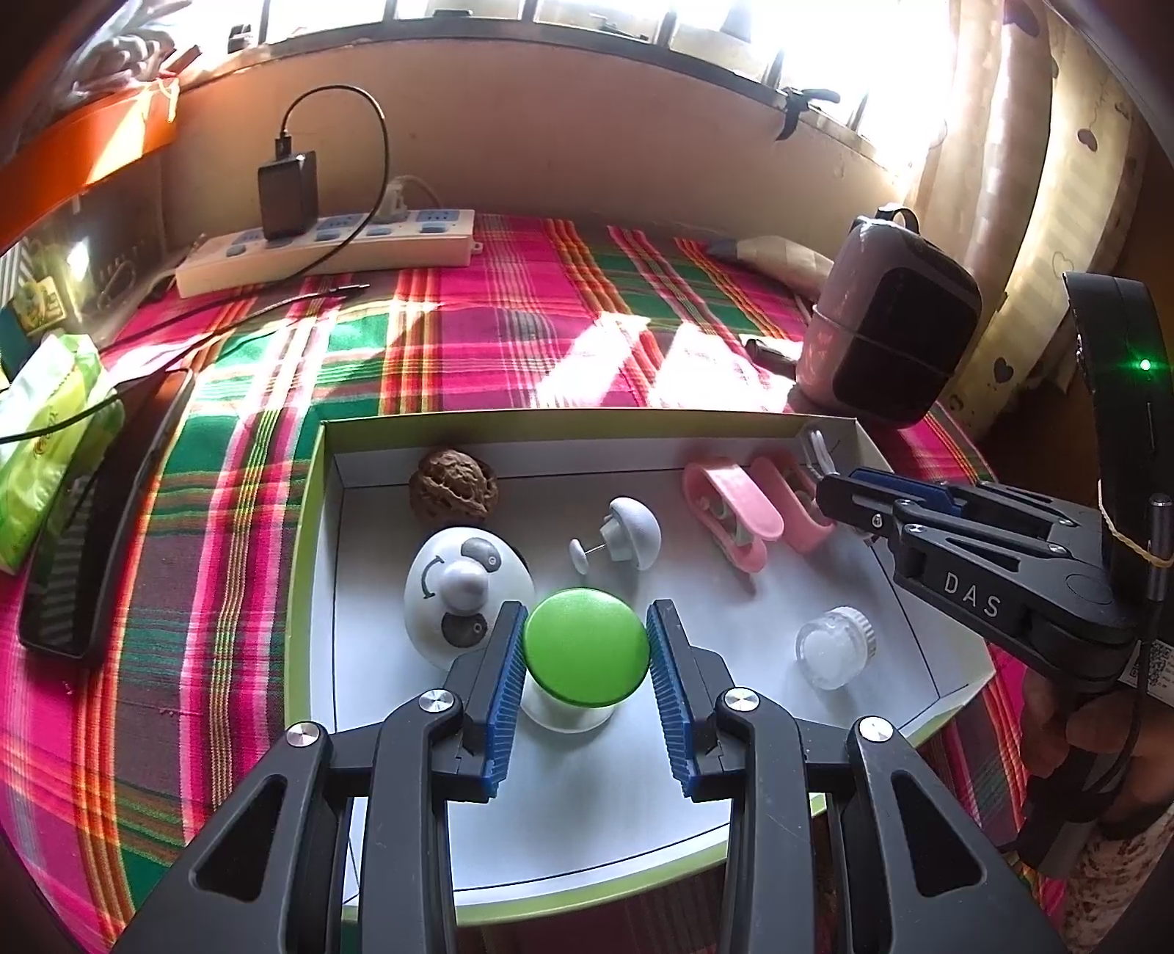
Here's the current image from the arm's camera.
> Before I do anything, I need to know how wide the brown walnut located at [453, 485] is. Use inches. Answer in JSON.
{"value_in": 1.2}
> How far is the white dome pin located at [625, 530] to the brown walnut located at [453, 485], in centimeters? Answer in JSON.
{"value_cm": 5.7}
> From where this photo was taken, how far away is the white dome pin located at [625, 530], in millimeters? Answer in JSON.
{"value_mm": 145}
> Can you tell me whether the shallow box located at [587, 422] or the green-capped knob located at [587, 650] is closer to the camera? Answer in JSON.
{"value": "green-capped knob"}
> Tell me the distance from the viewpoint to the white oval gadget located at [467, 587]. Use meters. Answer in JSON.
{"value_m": 0.120}
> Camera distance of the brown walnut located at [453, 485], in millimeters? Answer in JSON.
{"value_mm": 138}
